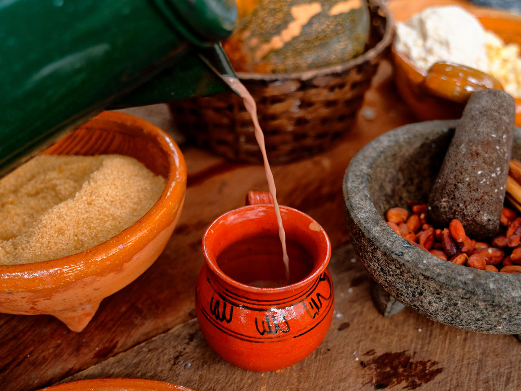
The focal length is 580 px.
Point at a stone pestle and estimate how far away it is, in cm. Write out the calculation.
Position in the image: (476, 166)
Edges: (466, 232), (494, 89)
Size in pixels = √((494 − 466)² + (232 − 89)²) = 146 px
Actual size ≈ 11.5 cm
Distance from the camera = focal length × actual size / size in pixels = 580 × 11.5 / 146 = 45.7 cm
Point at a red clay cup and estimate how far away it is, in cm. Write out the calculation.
Position in the image: (263, 289)
Edges: (263, 193), (264, 370)
Size in pixels = √((264 − 263)² + (370 − 193)²) = 177 px
Actual size ≈ 12.3 cm
Distance from the camera = focal length × actual size / size in pixels = 580 × 12.3 / 177 = 40.3 cm
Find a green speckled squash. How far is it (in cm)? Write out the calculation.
Position in the image: (302, 27)
Edges: (228, 55), (365, 3)
Size in pixels = √((365 − 228)² + (55 − 3)²) = 147 px
Actual size ≈ 13.7 cm
Distance from the camera = focal length × actual size / size in pixels = 580 × 13.7 / 147 = 54.1 cm
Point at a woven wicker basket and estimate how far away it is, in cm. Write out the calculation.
Position in the image: (287, 105)
Edges: (197, 145), (386, 52)
Size in pixels = √((386 − 197)² + (145 − 52)²) = 211 px
Actual size ≈ 20.0 cm
Distance from the camera = focal length × actual size / size in pixels = 580 × 20.0 / 211 = 55.0 cm
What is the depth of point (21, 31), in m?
0.275
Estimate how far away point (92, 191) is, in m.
0.440
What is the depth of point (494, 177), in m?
0.446
